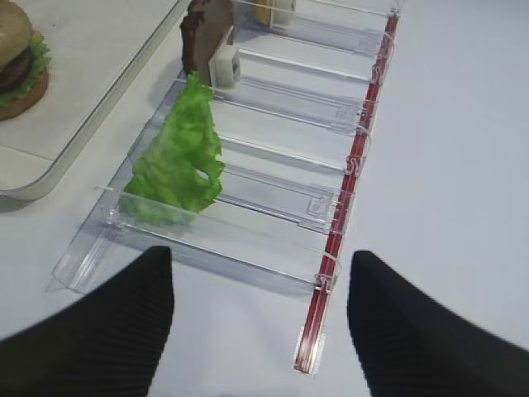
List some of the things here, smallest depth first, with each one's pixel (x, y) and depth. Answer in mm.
green lettuce leaf: [180, 168]; 277 mm
brown meat patty: [18, 69]; 356 mm
burger: [25, 59]; 361 mm
clear acrylic rack: [295, 126]; 372 mm
green lettuce leaf: [40, 50]; 384 mm
white tray: [97, 47]; 422 mm

